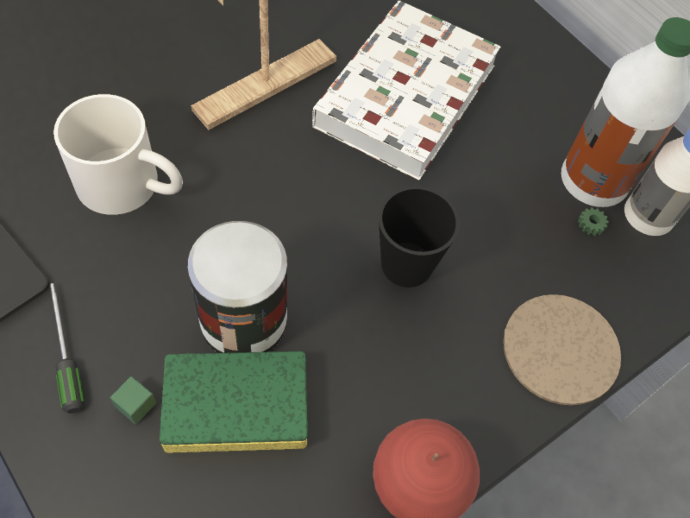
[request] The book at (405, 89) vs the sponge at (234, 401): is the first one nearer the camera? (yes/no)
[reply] no
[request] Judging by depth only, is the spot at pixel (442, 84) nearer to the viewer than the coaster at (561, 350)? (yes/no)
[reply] no
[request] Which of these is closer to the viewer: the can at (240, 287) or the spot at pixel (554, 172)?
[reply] The can at (240, 287) is nearer.
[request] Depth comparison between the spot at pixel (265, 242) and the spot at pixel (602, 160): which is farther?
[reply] The spot at pixel (602, 160) is further.
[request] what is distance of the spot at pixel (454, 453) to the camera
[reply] Approximately 56.9 cm.
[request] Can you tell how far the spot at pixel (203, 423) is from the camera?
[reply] About 61.3 cm from the camera.
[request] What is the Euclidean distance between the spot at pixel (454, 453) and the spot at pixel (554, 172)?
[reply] Close to 34.1 cm.
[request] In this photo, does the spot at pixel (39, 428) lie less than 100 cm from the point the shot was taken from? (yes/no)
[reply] yes
